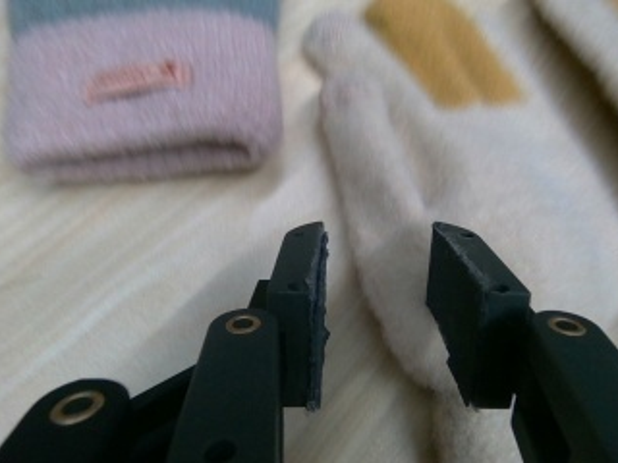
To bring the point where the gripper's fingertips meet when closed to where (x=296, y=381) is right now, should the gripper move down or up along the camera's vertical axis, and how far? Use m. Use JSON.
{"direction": "down", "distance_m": 0.020}

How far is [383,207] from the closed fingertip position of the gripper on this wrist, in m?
0.01

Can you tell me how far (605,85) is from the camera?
0.453 feet

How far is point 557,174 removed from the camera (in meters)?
0.14

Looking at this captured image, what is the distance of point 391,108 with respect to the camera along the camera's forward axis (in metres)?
0.15

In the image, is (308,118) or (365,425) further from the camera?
(308,118)

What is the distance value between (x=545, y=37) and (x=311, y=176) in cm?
12.6

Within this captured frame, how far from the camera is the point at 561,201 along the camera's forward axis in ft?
0.42

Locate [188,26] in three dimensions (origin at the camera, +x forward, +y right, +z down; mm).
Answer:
(139, -39, -67)

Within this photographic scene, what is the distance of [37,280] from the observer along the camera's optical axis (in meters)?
0.13

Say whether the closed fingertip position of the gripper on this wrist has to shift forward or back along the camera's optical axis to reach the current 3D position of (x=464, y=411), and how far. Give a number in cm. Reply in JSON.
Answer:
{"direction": "back", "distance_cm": 2.1}

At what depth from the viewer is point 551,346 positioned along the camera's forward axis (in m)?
0.06

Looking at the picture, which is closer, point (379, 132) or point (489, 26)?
point (379, 132)

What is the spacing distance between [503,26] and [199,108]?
138 millimetres

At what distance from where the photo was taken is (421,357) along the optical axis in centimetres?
9.5

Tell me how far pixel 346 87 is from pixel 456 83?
0.140 feet

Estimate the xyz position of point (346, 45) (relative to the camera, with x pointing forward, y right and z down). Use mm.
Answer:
(160, 15, -71)

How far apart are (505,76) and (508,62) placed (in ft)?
0.04

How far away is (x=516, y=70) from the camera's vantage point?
6.54 inches

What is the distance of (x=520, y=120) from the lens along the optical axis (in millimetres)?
153

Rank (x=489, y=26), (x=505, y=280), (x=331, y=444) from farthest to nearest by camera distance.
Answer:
(x=489, y=26) → (x=331, y=444) → (x=505, y=280)

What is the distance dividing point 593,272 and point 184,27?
0.15 m

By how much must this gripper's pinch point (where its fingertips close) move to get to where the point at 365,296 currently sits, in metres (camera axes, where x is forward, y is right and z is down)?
(0.005, -0.002, 0.011)

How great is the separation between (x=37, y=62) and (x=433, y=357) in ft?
0.47

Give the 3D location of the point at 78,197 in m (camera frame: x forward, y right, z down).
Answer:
(0.135, -0.071, -0.010)

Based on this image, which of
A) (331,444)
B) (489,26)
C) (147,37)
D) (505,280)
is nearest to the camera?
(505,280)

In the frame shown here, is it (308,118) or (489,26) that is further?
(489,26)
